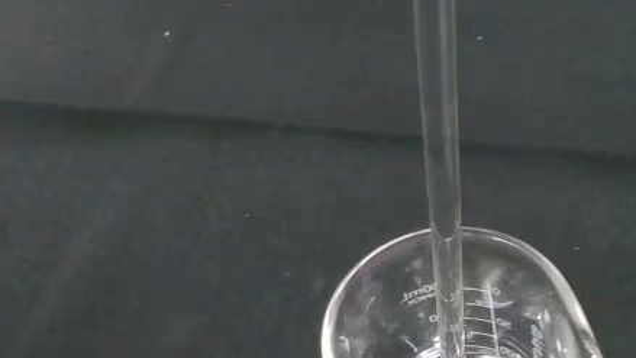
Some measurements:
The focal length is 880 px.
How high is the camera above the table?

~30.0 centimeters

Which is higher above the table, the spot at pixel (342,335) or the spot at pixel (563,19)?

The spot at pixel (342,335)

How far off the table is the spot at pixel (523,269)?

~9.1 centimeters

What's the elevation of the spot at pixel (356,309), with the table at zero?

~8.9 centimeters

